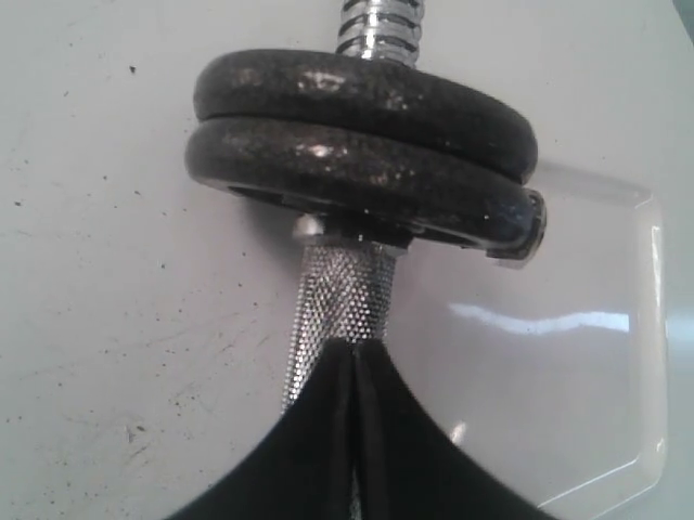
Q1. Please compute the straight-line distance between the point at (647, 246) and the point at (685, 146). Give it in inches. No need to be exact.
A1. 5 in.

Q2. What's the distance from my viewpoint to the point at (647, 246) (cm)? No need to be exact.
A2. 37 cm.

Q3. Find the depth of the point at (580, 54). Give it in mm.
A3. 331 mm.

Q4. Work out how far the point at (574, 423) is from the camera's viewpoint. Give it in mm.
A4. 297 mm.

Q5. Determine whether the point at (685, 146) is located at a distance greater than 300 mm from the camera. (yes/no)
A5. Yes.

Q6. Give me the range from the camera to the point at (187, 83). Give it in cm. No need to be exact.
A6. 17 cm.

